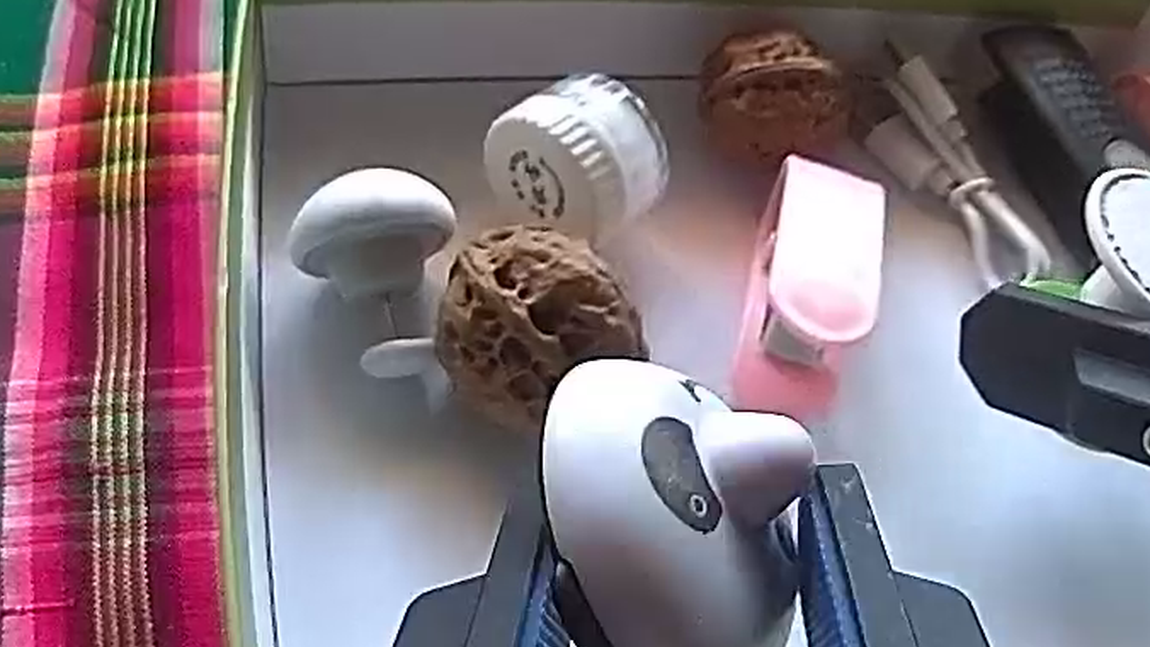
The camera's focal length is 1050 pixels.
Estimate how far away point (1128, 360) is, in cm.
12.9
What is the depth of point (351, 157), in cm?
18.4
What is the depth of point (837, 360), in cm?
16.8
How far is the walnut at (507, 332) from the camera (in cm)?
14.7
